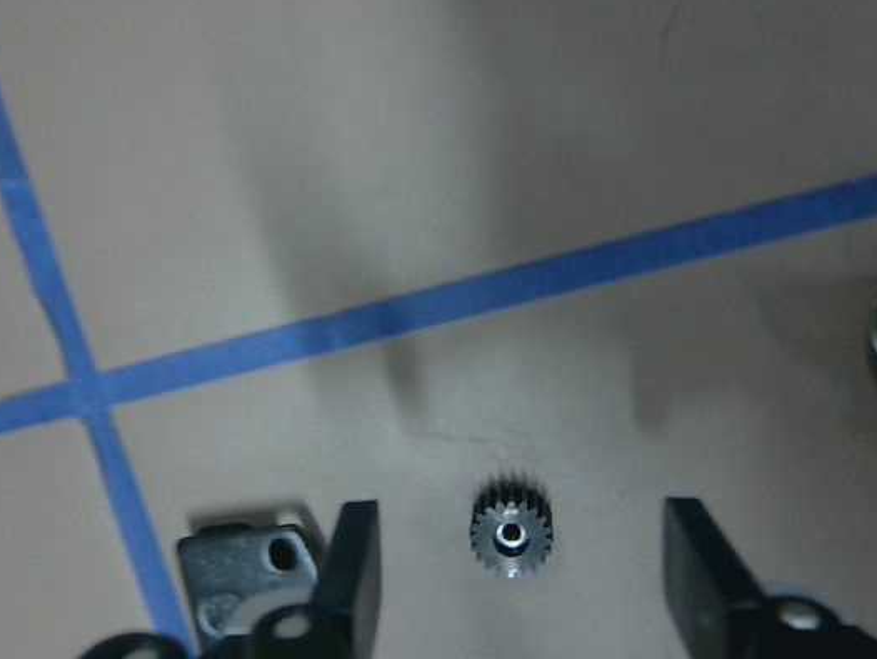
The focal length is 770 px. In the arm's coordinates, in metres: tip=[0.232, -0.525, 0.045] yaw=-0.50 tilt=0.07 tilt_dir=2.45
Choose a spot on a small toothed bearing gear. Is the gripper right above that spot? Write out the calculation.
Small toothed bearing gear: pixel (512, 534)
Spot straight below the gripper: (520, 464)
Gap right in the image ≈ -0.002 m
Gap up in the image ≈ -0.017 m
Image right, in the arm's axes = (cos(yaw), sin(yaw)) = (cos(-0.50), sin(-0.50)) = (0.878, -0.479)
Image up, in the arm's axes = (-sin(yaw), cos(yaw)) = (0.479, 0.878)
Move = gap right · image right + gap up · image up = -0.002 · (0.878, -0.479) + (-0.017) · (0.479, 0.878) = (-0.010, -0.014) m
Goal = tip + move = (0.232, -0.525) + (-0.010, -0.014) = (0.222, -0.539) m
Distance to move = √((-0.010)² + (-0.014)²) = 0.017 m
Lined up (within 0.02 m)? 0.017 < 0.02, so yes
